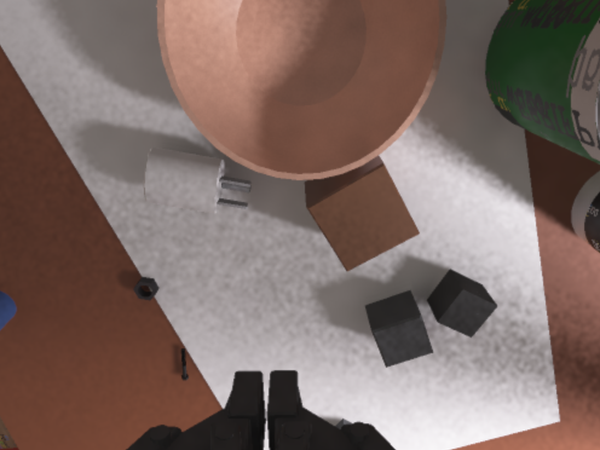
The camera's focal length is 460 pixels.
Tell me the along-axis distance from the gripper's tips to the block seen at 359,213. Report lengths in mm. 120
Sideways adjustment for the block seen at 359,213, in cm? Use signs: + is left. -4.0
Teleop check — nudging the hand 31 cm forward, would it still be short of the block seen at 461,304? No.
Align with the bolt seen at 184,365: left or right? left
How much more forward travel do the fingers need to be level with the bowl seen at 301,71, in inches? 6.3
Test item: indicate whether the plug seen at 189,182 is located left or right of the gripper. left
